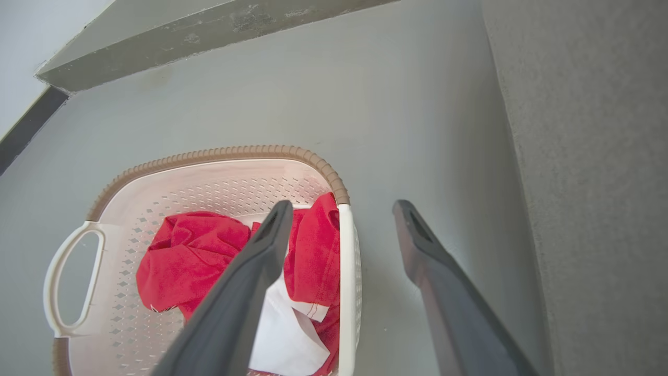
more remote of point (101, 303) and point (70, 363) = point (101, 303)
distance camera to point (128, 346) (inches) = 10
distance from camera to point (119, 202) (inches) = 11
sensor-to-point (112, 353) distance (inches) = 10
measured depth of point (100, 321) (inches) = 10
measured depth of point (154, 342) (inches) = 11
